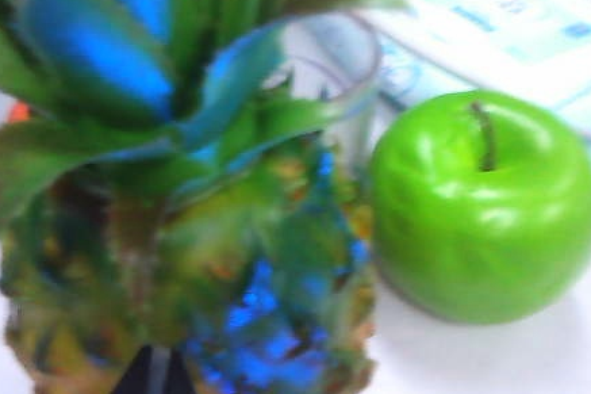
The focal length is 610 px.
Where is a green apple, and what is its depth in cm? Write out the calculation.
Position in the image: (484, 205)
Endpoints: (483, 89), (493, 322)
Apparent size = √((493 − 483)² + (322 − 89)²) = 233 px
Real size ≈ 8.2 cm
Depth = focal length × real size ÷ apparent size = 610 × 8.2 ÷ 233 = 21.5 cm
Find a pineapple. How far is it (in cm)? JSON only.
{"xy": [183, 230], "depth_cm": 12.0}
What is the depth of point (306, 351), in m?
0.13
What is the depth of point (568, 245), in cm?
19.5
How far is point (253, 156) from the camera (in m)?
0.13
